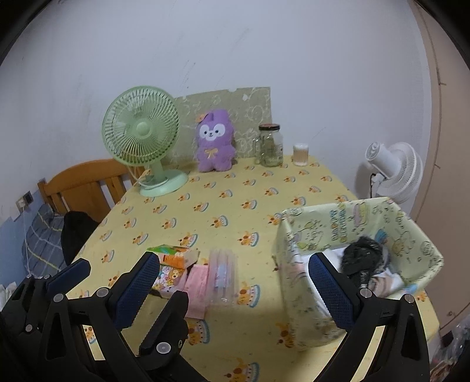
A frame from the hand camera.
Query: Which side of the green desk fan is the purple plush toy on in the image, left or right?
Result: right
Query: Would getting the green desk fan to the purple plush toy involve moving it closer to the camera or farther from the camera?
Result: farther
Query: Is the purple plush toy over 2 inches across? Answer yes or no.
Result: Yes
